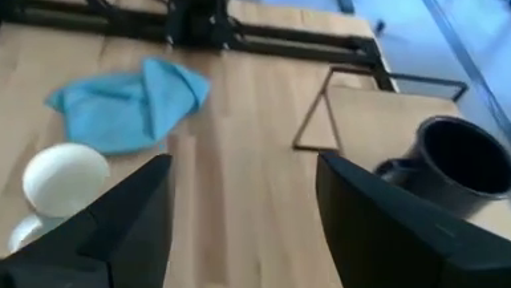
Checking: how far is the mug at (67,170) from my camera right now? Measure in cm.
50.7 centimetres.

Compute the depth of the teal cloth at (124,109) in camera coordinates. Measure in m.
0.682 metres.

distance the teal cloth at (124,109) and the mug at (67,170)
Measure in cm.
19.0 centimetres.

